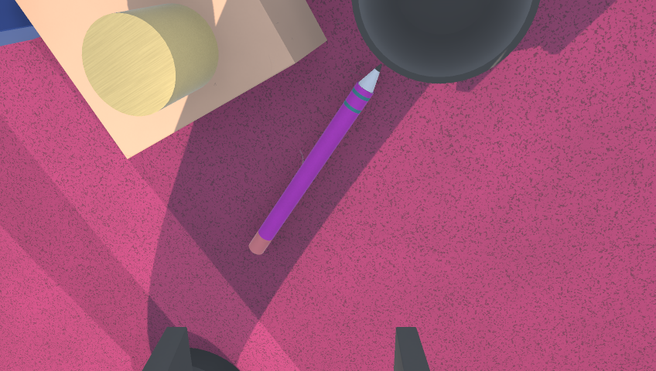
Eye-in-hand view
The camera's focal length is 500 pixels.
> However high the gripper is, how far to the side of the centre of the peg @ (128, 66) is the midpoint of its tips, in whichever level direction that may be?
0.104 metres.
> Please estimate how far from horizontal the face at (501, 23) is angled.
77°.
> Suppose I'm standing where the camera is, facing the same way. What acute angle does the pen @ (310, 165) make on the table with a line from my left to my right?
58°.
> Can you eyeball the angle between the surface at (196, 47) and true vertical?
0°.
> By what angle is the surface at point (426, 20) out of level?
0°.
